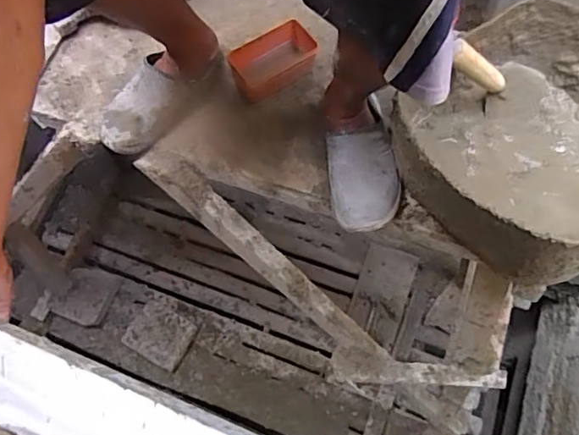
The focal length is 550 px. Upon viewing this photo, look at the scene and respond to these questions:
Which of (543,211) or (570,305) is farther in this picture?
(570,305)

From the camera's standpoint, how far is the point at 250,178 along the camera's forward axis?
2.807ft

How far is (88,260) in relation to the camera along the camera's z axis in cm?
221.6

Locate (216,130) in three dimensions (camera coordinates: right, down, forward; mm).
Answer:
(-122, -144, 902)

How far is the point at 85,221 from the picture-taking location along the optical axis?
2.279 m

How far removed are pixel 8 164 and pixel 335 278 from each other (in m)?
1.820

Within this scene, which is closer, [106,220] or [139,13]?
[139,13]

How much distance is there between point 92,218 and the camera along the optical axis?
2305 mm

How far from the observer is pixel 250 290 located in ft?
7.287

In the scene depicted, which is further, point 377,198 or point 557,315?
point 557,315

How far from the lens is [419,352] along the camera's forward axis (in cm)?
207.8

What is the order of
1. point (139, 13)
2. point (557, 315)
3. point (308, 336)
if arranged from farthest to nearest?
1. point (557, 315)
2. point (308, 336)
3. point (139, 13)

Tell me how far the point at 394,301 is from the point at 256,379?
602mm

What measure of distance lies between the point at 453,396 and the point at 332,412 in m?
0.725

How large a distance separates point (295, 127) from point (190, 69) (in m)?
0.198

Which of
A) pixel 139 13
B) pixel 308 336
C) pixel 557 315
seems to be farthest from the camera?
pixel 557 315

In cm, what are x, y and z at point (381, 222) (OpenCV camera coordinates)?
(13.0, 0.6, 78.6)

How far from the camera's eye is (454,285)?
83.37 inches

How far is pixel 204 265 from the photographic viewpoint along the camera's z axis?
2.247 m

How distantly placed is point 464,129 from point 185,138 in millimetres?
431

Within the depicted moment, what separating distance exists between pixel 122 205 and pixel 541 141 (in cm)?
187.3

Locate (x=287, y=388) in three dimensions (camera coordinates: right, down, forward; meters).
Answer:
(-0.009, 0.642, 2.078)

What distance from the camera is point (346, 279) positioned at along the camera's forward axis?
2.173 meters
